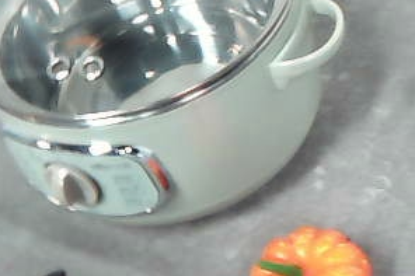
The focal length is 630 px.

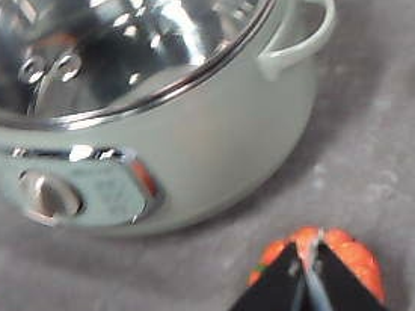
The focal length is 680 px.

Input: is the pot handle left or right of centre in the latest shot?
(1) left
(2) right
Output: 2
